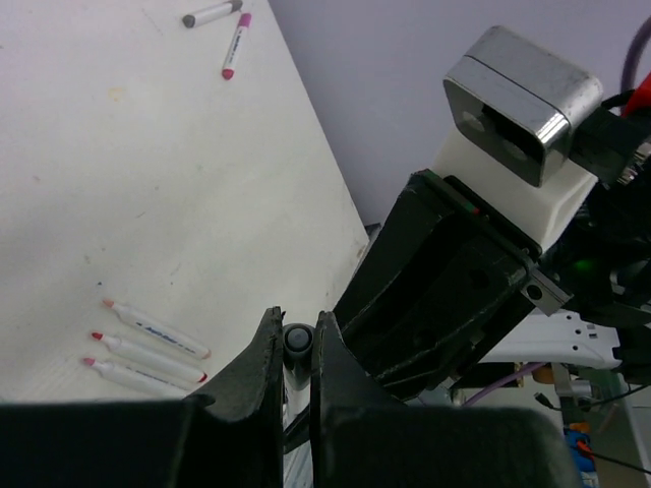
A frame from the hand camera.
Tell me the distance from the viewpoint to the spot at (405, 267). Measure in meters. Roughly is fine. 0.16 m
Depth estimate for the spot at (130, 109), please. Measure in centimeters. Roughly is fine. 35 cm
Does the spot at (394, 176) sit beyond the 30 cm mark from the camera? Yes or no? Yes
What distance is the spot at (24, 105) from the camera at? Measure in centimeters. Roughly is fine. 28 cm
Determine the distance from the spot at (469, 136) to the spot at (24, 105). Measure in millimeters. 305 mm
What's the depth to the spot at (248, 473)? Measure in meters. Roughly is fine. 0.06 m
